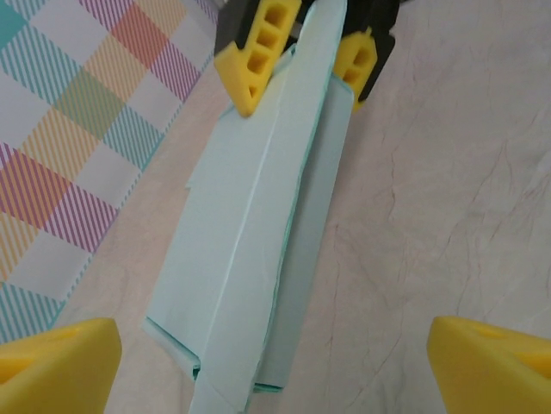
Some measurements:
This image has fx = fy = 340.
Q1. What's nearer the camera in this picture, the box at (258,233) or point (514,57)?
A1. The box at (258,233).

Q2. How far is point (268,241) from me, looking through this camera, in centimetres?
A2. Roughly 13.7 centimetres.

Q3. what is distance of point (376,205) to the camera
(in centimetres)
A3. Roughly 28.7 centimetres.

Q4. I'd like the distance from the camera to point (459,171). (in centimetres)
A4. Roughly 26.0 centimetres.

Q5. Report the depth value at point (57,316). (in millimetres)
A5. Roughly 540 millimetres.

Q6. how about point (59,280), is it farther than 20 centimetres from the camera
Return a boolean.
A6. True

